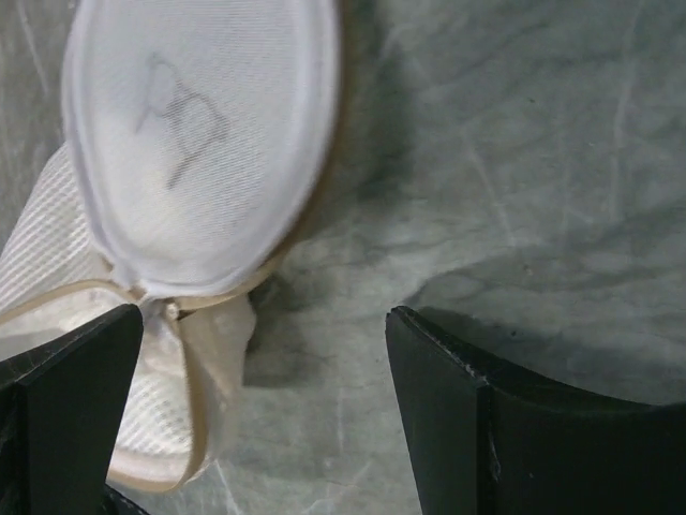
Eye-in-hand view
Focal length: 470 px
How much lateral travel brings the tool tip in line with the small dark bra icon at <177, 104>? Looks like 3.6cm to the left.
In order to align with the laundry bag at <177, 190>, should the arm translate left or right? left
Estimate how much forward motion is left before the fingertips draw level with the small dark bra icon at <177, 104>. Approximately 8.3cm.
